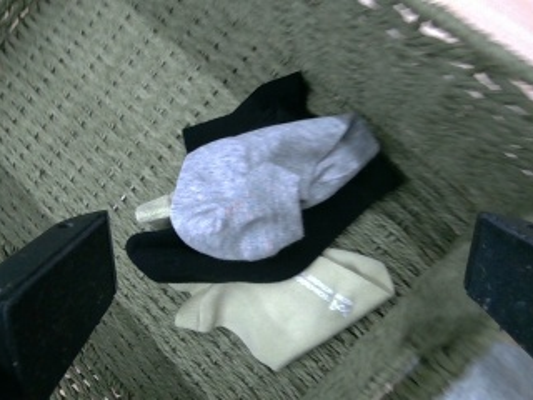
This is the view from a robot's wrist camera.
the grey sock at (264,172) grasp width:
6.0 cm
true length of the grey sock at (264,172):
11.0 cm
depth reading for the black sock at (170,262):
19.6 cm
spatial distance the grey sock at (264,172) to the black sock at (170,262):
7.0 cm
